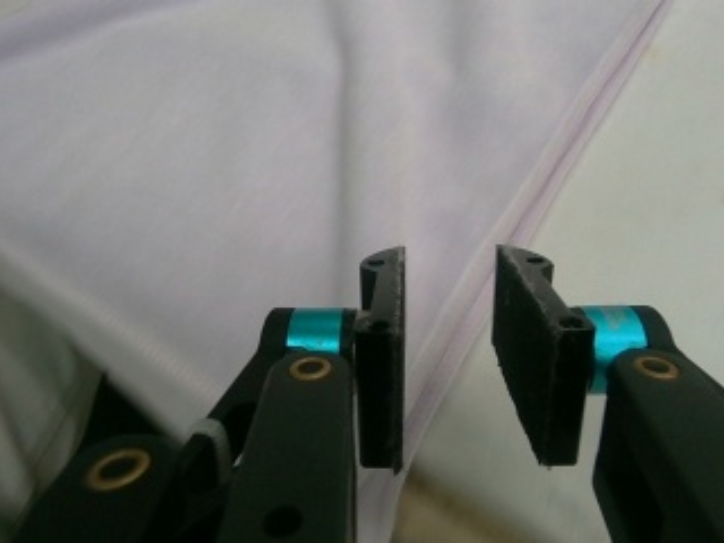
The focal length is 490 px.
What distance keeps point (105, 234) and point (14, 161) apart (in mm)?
66

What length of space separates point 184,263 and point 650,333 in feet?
0.49

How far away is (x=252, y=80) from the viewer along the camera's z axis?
0.782 ft

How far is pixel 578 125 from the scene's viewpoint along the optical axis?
0.18 m

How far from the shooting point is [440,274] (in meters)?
0.16

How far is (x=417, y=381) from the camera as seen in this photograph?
0.13 metres

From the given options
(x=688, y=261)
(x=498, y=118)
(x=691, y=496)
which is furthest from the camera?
(x=498, y=118)

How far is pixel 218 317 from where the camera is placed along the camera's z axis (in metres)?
0.16

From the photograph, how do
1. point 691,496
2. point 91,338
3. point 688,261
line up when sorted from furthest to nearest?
point 91,338
point 688,261
point 691,496

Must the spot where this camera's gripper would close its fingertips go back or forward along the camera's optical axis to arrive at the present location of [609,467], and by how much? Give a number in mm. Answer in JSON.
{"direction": "back", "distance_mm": 44}

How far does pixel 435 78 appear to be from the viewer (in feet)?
0.71

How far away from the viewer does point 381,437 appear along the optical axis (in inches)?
3.08

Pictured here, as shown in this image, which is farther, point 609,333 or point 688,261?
point 688,261

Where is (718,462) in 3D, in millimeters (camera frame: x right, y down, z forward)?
(38, 20, 49)

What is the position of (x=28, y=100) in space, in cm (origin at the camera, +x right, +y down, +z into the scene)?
(-15.4, -7.9, 23.9)

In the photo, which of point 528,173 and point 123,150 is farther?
point 123,150

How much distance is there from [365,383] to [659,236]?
124 mm

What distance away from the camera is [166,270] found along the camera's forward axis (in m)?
0.18

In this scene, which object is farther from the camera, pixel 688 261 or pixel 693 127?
pixel 693 127

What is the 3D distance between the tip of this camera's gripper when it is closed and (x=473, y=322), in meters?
0.04

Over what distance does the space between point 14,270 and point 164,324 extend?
7.4cm

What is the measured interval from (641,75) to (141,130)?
21.6 cm

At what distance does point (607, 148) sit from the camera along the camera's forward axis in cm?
17.5

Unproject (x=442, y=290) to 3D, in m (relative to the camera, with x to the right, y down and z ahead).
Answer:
(0.026, 0.006, 0.156)

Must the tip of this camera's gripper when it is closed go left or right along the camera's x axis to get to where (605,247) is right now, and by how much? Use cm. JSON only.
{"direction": "right", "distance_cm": 6.1}

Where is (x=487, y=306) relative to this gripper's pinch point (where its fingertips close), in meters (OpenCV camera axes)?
(0.021, 0.004, 0.038)

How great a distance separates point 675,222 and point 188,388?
158 millimetres
